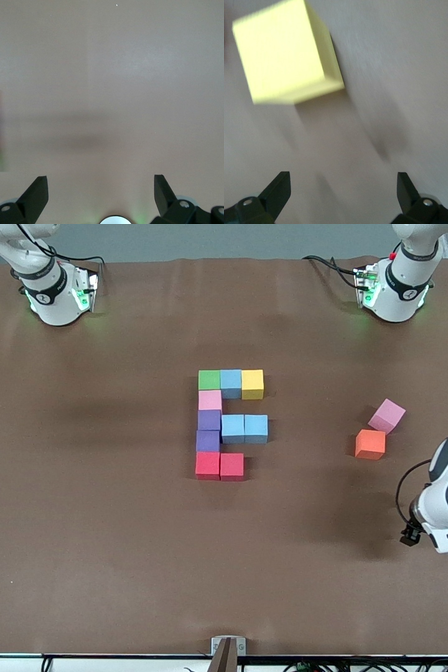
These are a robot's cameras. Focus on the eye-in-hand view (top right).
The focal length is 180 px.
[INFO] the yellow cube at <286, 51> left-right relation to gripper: left
